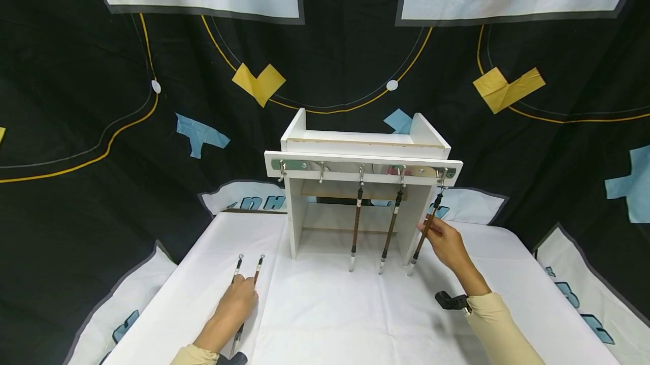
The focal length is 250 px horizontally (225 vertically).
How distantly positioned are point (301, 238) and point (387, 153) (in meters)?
0.439

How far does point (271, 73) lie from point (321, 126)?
19.9cm

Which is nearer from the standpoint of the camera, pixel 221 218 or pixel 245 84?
pixel 245 84

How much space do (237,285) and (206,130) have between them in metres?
0.440

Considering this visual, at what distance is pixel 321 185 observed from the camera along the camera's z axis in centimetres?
72.5

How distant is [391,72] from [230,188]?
63.1 cm

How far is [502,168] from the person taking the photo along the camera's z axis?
2.299 ft

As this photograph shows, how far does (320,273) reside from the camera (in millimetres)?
656

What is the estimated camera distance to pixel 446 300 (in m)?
0.481

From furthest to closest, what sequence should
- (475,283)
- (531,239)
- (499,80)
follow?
(531,239) → (499,80) → (475,283)

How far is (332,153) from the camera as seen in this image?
0.473 meters

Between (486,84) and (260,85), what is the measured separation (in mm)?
547

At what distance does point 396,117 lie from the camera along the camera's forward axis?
0.678m

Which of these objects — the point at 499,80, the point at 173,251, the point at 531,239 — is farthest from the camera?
the point at 531,239

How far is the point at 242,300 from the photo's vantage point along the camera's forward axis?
1.617ft

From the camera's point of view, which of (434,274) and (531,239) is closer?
(434,274)

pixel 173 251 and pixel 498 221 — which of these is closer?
pixel 173 251

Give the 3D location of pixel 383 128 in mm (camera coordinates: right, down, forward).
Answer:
(146, -170, 702)

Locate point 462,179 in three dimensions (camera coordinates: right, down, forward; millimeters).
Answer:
(393, -6, 743)

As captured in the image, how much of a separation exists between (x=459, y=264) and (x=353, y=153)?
1.061 feet

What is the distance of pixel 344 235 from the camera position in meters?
0.792

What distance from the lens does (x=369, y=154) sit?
47.3cm

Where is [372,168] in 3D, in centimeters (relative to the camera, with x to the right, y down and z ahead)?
(14.6, -5.6, 89.6)
